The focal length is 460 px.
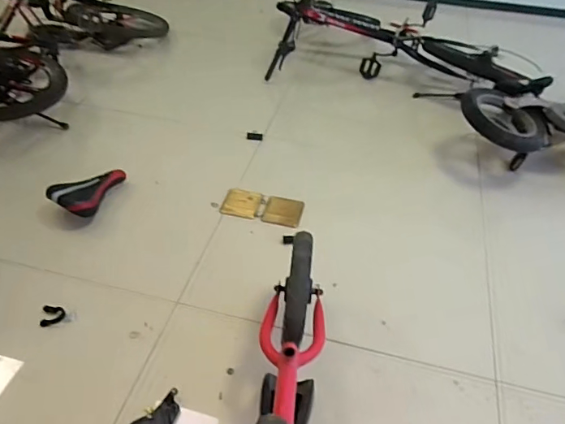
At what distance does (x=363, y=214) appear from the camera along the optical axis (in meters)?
1.434

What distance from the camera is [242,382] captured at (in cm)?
103.8

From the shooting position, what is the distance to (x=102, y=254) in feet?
4.244

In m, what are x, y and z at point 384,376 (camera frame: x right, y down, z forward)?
(0.237, 0.382, 1.070)

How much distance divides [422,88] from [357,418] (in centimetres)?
153.8

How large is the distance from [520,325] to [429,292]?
0.766ft

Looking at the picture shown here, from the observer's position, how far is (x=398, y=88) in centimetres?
204.4

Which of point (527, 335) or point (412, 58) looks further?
point (412, 58)

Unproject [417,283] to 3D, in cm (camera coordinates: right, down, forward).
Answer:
(36.4, 19.1, 123.7)

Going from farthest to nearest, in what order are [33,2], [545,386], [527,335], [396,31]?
[33,2]
[396,31]
[527,335]
[545,386]

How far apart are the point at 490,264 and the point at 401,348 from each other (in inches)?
15.84

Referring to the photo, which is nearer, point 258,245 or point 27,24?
point 258,245

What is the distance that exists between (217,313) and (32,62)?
1.500 meters

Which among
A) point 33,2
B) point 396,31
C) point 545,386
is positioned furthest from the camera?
point 33,2

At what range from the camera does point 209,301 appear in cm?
118.5

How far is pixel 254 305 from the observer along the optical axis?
1161 millimetres

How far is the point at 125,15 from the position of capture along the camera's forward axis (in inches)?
94.53

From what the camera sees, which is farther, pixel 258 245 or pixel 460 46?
pixel 460 46

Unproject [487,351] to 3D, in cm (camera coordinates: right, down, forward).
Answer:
(49.5, 33.6, 111.1)

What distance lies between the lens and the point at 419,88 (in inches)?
82.53

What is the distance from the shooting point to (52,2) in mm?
2219

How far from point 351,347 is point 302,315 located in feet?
0.854

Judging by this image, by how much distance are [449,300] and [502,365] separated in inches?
7.72
